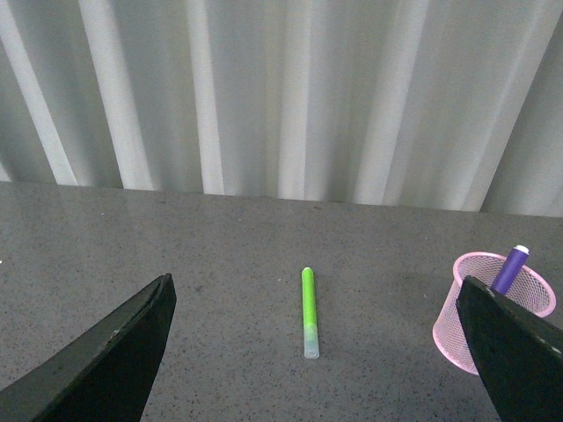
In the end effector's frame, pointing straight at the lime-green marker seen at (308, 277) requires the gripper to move down.
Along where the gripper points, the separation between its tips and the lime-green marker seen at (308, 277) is 11.2 inches.
